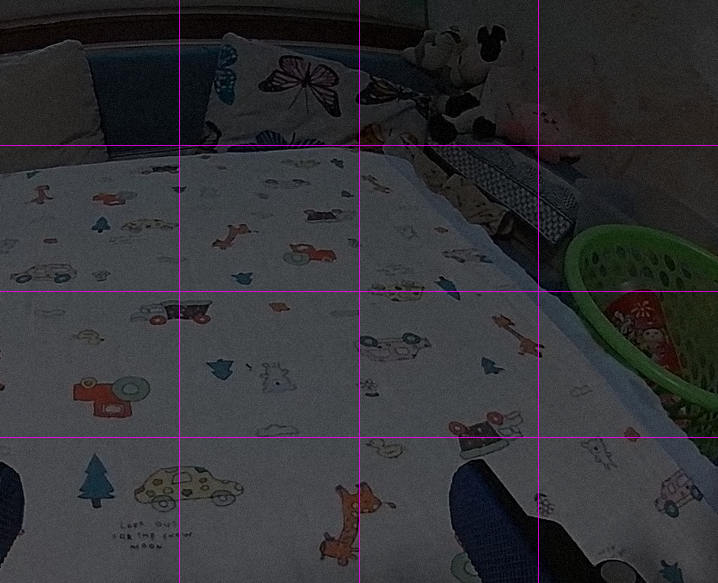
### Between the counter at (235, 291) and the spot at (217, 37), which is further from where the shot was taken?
the spot at (217, 37)

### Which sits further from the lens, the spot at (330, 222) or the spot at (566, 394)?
the spot at (330, 222)

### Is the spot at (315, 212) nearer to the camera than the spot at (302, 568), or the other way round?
the spot at (302, 568)

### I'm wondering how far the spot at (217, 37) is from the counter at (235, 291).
approximately 136.0 cm

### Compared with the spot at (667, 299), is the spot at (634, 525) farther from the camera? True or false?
false

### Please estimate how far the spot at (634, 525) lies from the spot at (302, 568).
approximately 19.7 cm

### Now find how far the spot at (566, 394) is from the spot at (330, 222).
approximately 27.4 cm

